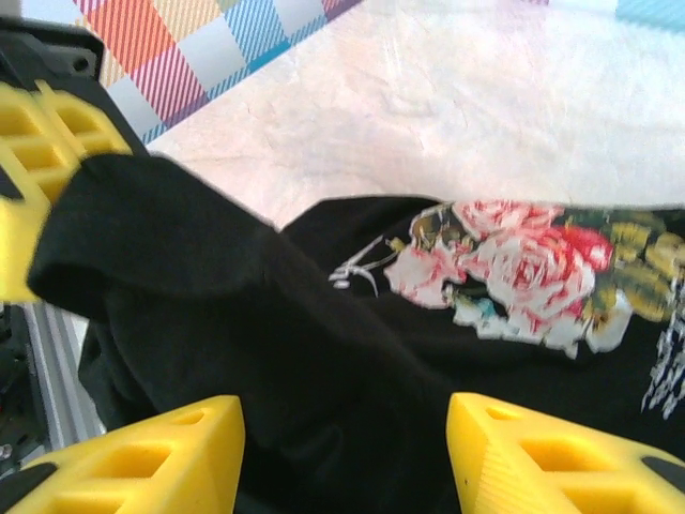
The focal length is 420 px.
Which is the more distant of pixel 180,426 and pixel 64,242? Pixel 64,242
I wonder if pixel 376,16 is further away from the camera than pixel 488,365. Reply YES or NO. YES
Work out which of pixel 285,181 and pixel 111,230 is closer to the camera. Pixel 111,230
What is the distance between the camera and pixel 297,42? 750mm
